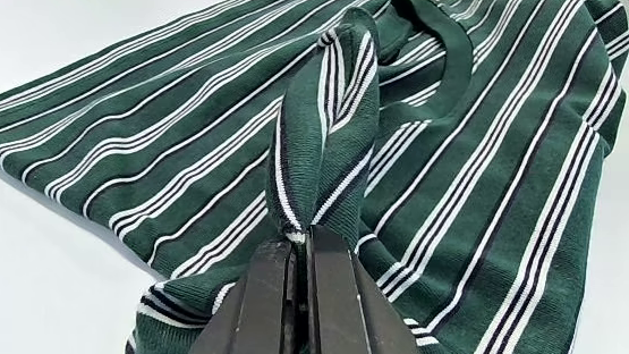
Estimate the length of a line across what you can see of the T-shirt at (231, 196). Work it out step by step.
Physical size ≈ 28.6 cm
Opposite edges: (2, 168), (588, 241)
Size in pixels = √((588 − 2)² + (241 − 168)²) = 591 px
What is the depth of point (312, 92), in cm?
12.7
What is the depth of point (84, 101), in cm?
20.8
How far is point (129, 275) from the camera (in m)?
0.149
